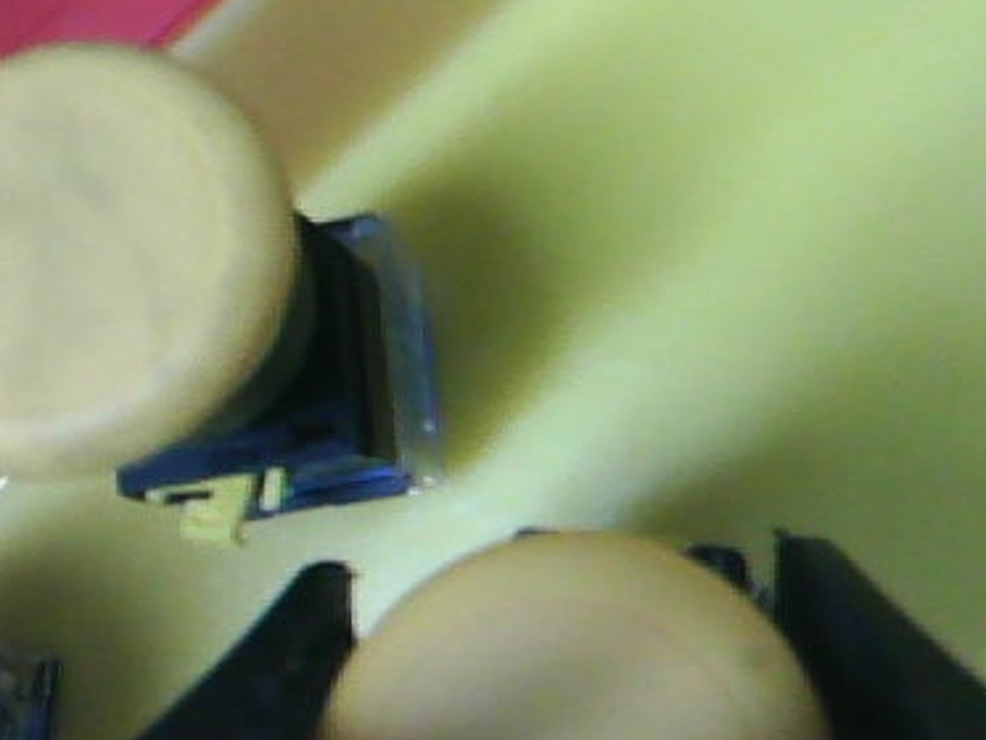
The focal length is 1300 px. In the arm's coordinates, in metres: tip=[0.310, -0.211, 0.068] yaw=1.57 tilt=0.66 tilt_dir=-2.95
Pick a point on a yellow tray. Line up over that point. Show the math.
Yellow tray: at (863, 101)
Going straight down, the gripper lands at: (585, 654)
Gap right in the picture ≈ 0.034 m
Gap up in the picture ≈ 0.074 m
Picture right, in the arm's axes = (cos(yaw), sin(yaw)) = (cos(1.57), sin(1.57)) = (0.001, 1.000)
Picture up, in the arm's axes = (-sin(yaw), cos(yaw)) = (-1.000, 0.001)
Move = gap right * picture right + gap up * picture up = 0.034 * (0.001, 1.000) + 0.074 * (-1.000, 0.001) = (-0.074, 0.034) m
New position = tip + move = (0.310, -0.211) + (-0.074, 0.034) = (0.236, -0.177) m
Distance to move = sqrt((-0.074)^2 + 0.034^2) = 0.081 m
Already lined up (within 0.02 m)? 0.081 >= 0.02, so no
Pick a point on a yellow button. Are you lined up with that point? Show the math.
Yellow button: at (70, 276)
Going straight down, the gripper lands at: (585, 654)
Gap right in the picture ≈ -0.037 m
Gap up in the picture ≈ 0.030 m
Picture right, in the arm's axes = (cos(yaw), sin(yaw)) = (cos(1.57), sin(1.57)) = (0.001, 1.000)
Picture up, in the arm's axes = (-sin(yaw), cos(yaw)) = (-1.000, 0.001)
Move = gap right * picture right + gap up * picture up = -0.037 * (0.001, 1.000) + 0.030 * (-1.000, 0.001) = (-0.030, -0.037) m
New position = tip + move = (0.310, -0.211) + (-0.030, -0.037) = (0.280, -0.248) m
Distance to move = sqrt((-0.030)^2 + (-0.037)^2) = 0.048 m
Lined up (within 0.02 m)? 0.048 >= 0.02, so no
